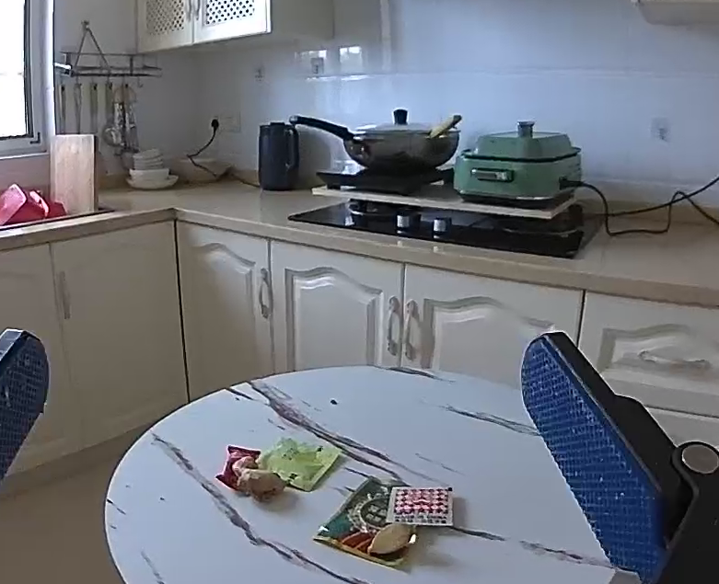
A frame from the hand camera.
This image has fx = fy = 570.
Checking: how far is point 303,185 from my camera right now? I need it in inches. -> 79.7in
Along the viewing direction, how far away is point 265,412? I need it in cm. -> 74.0cm
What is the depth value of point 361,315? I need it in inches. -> 53.2in
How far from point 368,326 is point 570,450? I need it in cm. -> 125.3cm
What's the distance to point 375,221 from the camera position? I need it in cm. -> 144.0cm
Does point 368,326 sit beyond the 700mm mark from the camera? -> Yes
